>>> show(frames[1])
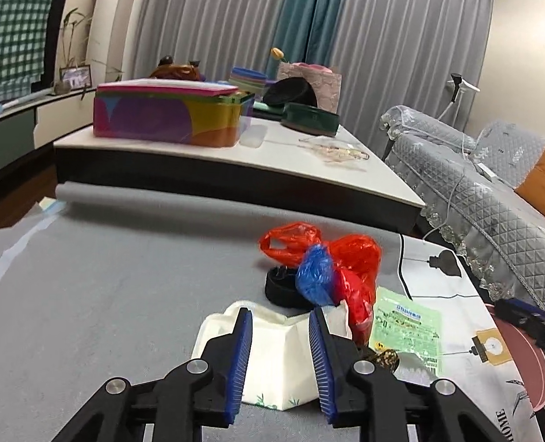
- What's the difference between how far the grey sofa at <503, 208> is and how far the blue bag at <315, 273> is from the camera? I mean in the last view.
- Roughly 42.7 centimetres.
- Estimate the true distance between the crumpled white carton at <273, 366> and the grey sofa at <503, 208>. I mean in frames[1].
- That's roughly 90.1 centimetres.
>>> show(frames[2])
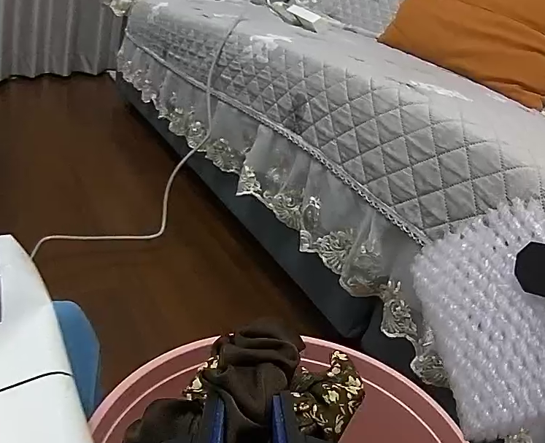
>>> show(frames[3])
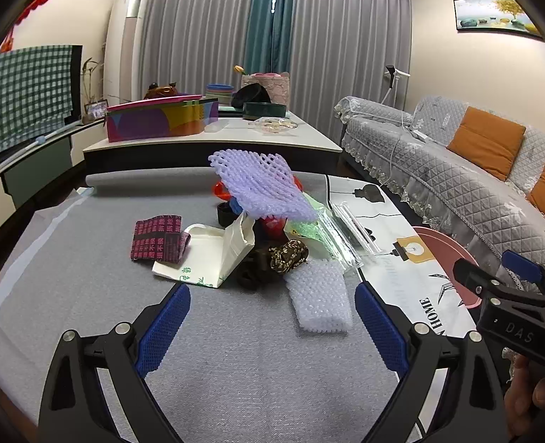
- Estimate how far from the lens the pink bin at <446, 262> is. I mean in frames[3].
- 41.6 centimetres from the camera.
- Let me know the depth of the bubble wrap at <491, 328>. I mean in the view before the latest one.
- Depth: 15.0 centimetres.
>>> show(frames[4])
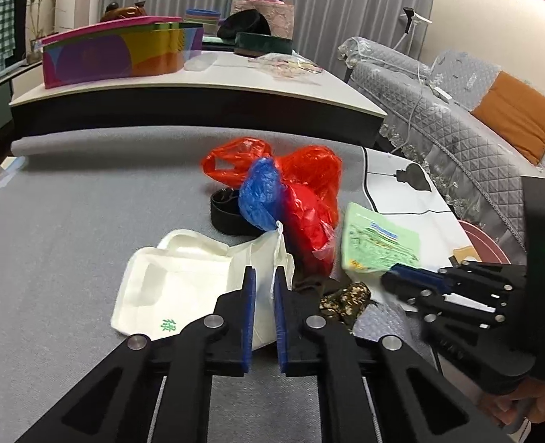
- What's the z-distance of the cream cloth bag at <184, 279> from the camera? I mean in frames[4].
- Depth: 15.8 centimetres.
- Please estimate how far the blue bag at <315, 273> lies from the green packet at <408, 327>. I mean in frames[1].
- Roughly 15.2 centimetres in a straight line.
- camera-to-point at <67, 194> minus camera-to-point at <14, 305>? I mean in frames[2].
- By about 75.6 centimetres.
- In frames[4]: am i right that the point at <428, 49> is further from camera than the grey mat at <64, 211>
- yep
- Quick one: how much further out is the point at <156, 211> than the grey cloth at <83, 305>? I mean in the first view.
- My estimate is 12.2 centimetres.
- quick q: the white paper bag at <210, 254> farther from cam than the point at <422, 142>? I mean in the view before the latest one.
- nope
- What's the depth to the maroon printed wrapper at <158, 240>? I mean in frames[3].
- Looks like 23.2 centimetres.
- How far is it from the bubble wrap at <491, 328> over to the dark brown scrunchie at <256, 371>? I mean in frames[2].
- I get 9.1 centimetres.
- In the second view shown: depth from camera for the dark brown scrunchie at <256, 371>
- Somewhere near 12.3 centimetres.
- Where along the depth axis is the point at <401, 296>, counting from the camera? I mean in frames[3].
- About 22.2 centimetres.
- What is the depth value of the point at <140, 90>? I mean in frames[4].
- Somewhere near 23.7 centimetres.
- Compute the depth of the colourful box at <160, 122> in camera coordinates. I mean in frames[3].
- The colourful box at <160, 122> sits about 37.9 centimetres away.
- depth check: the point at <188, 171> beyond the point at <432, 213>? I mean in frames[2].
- yep
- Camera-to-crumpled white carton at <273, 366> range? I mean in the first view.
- 20.8 centimetres.
